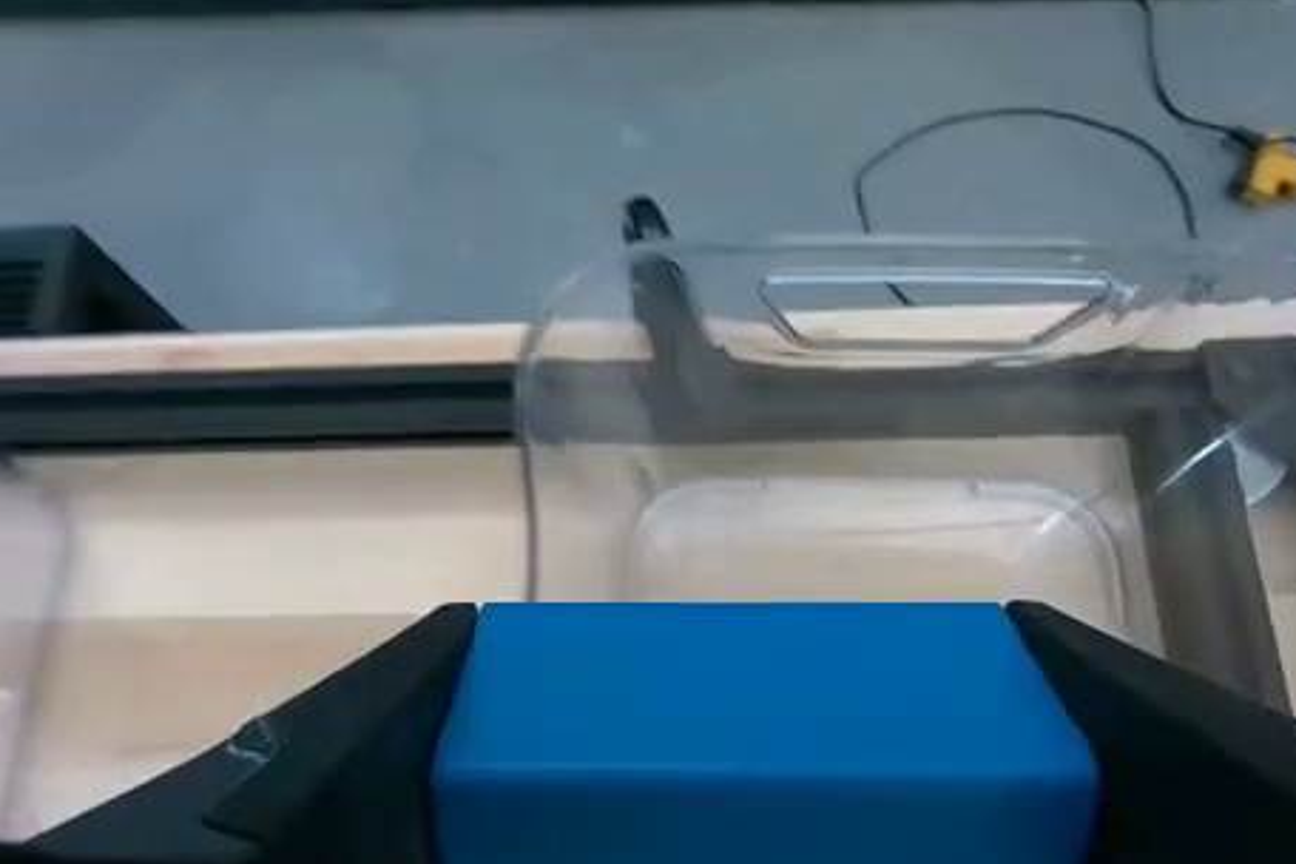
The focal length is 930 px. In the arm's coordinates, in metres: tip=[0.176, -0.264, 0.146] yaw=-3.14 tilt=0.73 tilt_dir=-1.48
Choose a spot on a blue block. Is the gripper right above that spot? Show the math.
Blue block: at (765, 788)
Where the gripper would land: (764, 649)
Error right in the image ≈ -0.001 m
Error up in the image ≈ -0.017 m
Image right, in the arm's axes = (cos(yaw), sin(yaw)) = (cos(-3.14), sin(-3.14)) = (-1.000, -0.002)
Image up, in the arm's axes = (-sin(yaw), cos(yaw)) = (0.002, -1.000)
Move = error right × image right + error up × image up = -0.001 × (-1.000, -0.002) + (-0.017) × (0.002, -1.000) = (0.001, 0.017) m
Goal = tip + move = (0.176, -0.264) + (0.001, 0.017) = (0.177, -0.247) m
Length of the move = √(0.001² + 0.017²) = 0.017 m
Lined up (within 0.02 m)? 0.017 < 0.02, so yes
